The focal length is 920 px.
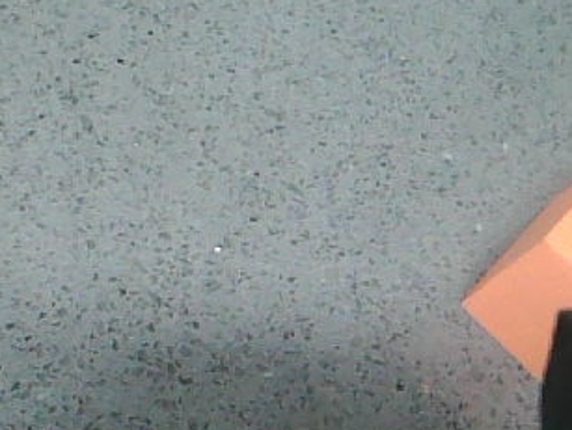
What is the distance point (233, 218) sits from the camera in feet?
1.035

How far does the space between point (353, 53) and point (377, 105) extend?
2.4 centimetres

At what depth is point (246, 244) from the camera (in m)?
0.313

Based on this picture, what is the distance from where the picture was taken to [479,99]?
14.23 inches

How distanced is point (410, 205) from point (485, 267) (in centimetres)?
3.3

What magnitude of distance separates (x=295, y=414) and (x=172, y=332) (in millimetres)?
46

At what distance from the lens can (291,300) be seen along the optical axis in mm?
309

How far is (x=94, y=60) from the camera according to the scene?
325 millimetres

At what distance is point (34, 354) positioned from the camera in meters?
0.281

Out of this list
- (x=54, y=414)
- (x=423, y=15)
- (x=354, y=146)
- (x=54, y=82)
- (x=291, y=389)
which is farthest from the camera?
(x=423, y=15)

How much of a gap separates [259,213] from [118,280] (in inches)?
2.16

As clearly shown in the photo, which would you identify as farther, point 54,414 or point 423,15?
point 423,15

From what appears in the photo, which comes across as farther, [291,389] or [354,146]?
[354,146]

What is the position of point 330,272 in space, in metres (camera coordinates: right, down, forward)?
(0.015, 0.019, 0.317)

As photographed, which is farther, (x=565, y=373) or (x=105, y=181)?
(x=105, y=181)

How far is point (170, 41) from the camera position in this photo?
0.337 meters

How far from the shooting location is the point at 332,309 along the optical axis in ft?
1.022

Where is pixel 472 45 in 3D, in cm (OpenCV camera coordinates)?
(7.5, -6.8, 37.1)

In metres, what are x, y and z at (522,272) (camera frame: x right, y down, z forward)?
(0.071, 0.017, 0.287)

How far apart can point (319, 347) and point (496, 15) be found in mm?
165

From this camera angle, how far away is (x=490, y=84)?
14.40 inches

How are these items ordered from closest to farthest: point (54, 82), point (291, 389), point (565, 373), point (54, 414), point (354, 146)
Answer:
point (565, 373) → point (54, 414) → point (291, 389) → point (54, 82) → point (354, 146)

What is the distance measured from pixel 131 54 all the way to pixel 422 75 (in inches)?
4.47
